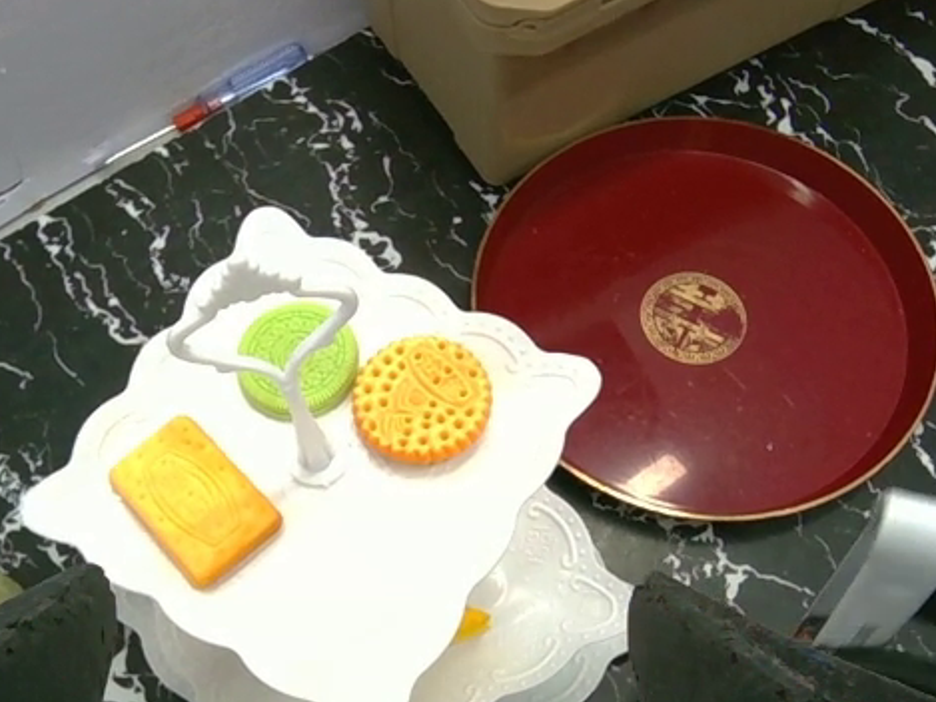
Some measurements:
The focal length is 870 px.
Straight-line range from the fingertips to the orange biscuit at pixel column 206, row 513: 14.8 cm.
